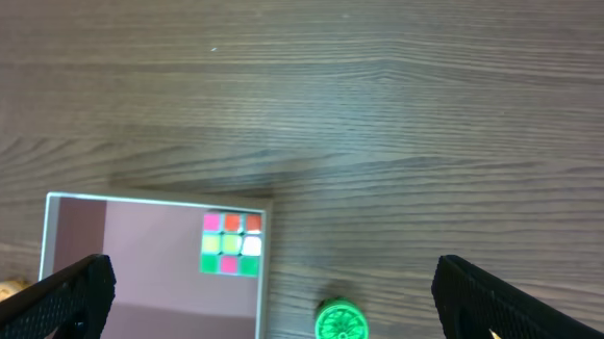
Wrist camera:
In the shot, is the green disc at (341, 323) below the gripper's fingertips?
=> yes
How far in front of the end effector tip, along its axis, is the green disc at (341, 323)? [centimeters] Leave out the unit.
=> 15.5
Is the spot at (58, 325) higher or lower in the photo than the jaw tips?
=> lower
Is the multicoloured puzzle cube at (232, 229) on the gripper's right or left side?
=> left
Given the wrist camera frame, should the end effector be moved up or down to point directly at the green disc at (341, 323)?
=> down
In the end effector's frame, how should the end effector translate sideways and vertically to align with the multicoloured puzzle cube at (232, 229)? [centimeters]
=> left: 3.3; down: 12.0
